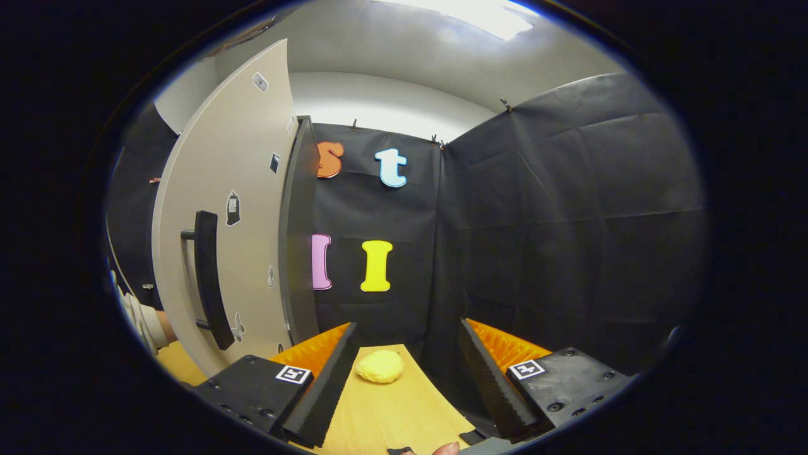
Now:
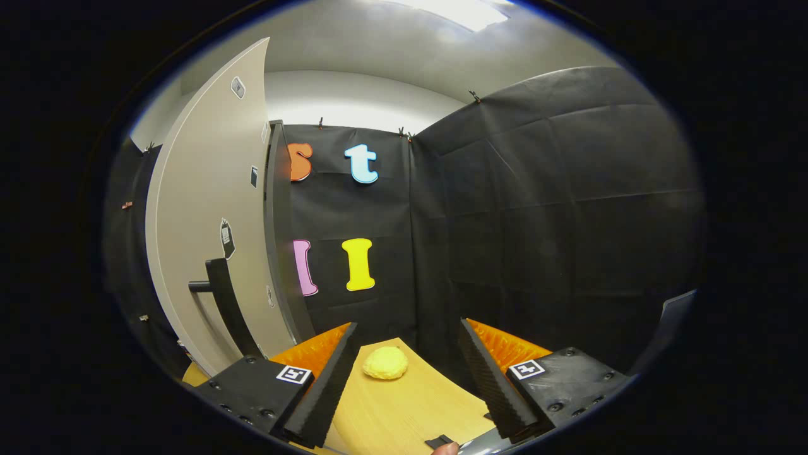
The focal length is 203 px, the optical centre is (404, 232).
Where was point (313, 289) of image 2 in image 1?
[326, 284]
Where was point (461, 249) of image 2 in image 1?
[481, 261]
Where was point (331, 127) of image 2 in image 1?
[364, 130]
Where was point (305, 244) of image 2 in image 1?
[325, 239]
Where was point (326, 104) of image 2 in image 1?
[363, 107]
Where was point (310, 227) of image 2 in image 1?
[333, 223]
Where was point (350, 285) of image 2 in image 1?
[364, 286]
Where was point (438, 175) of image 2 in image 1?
[467, 184]
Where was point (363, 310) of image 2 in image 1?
[374, 312]
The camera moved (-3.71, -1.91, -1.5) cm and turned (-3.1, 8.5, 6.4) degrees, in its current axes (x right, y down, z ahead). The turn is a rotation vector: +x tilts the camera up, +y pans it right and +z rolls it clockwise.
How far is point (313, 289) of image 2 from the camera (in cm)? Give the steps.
Match in image 1: (326, 284)
Lens distortion: too large to triangulate
Depth by eye ≈ 84.2 cm
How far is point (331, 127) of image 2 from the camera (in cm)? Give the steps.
Match in image 1: (364, 130)
Lens distortion: too large to triangulate
Depth by eye ≈ 92.8 cm
